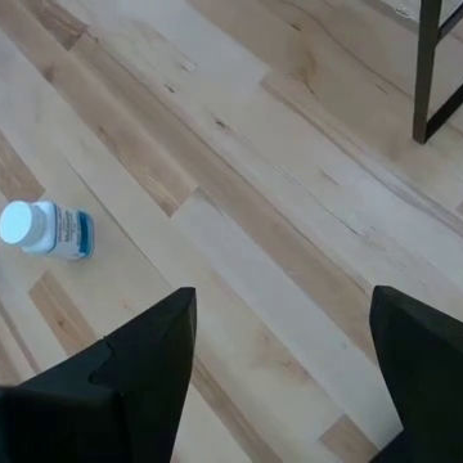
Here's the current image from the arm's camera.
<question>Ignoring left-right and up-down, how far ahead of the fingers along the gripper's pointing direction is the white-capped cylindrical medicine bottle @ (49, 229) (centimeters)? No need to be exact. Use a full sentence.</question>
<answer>The approach-axis offset between the TCP and the white-capped cylindrical medicine bottle @ (49, 229) is 27 cm.</answer>
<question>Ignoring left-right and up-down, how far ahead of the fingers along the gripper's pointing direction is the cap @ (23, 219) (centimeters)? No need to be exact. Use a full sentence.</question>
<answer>The approach-axis offset between the TCP and the cap @ (23, 219) is 25 cm.</answer>
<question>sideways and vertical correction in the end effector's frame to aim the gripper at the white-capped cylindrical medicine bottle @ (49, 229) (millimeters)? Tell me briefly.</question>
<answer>Go 197 mm to the left and 73 mm down.</answer>
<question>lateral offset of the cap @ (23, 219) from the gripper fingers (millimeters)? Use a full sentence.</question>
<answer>The left-right offset of the cap @ (23, 219) with respect to the end effector is 212 mm to the left.</answer>
